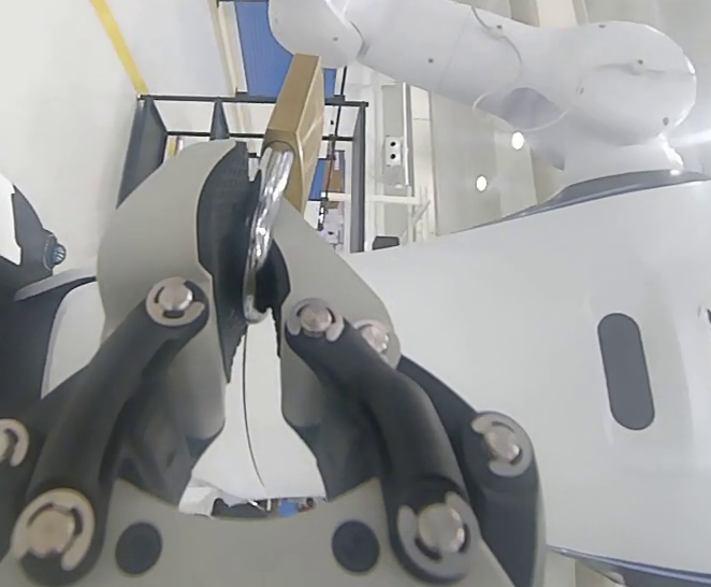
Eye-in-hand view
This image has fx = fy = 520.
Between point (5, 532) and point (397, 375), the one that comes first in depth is point (5, 532).
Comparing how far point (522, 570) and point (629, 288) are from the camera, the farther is point (629, 288).
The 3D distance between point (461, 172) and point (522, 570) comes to 541.5 centimetres.
